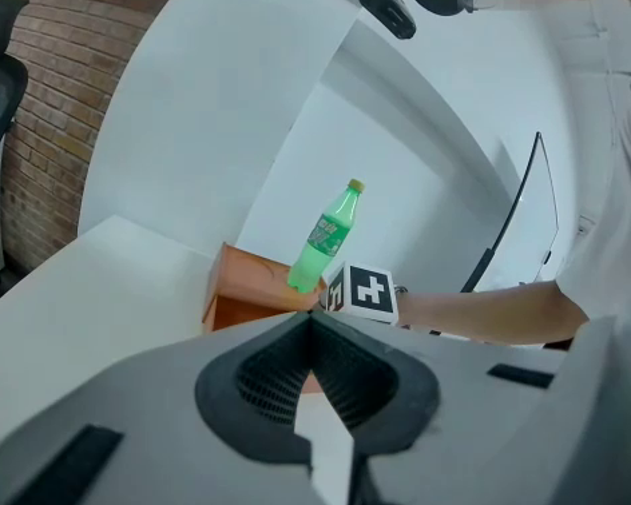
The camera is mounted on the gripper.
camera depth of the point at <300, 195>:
64.4 centimeters
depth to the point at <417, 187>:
77.0 centimeters
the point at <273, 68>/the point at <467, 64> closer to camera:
The point at <273, 68>
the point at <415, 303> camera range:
29.1 centimeters
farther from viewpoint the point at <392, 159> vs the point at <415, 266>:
The point at <415, 266>
